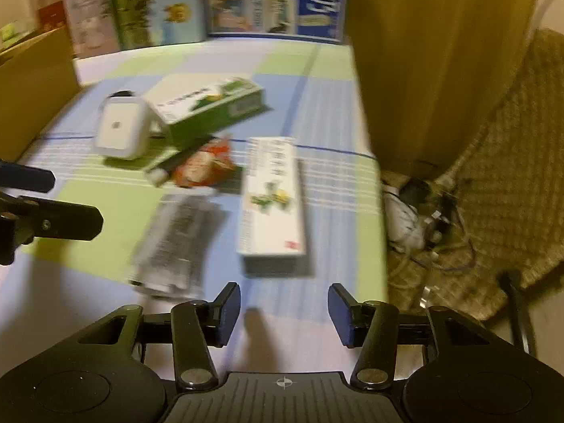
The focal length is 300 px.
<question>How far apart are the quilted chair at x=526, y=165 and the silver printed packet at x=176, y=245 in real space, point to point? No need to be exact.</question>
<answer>Straight line: 64cm.</answer>
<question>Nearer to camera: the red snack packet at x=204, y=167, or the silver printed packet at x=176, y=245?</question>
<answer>The silver printed packet.</answer>
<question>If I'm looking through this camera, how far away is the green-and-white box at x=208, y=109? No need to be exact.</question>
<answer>Maybe 29cm.</answer>
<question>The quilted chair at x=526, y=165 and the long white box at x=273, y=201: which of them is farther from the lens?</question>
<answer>The quilted chair is more distant.</answer>
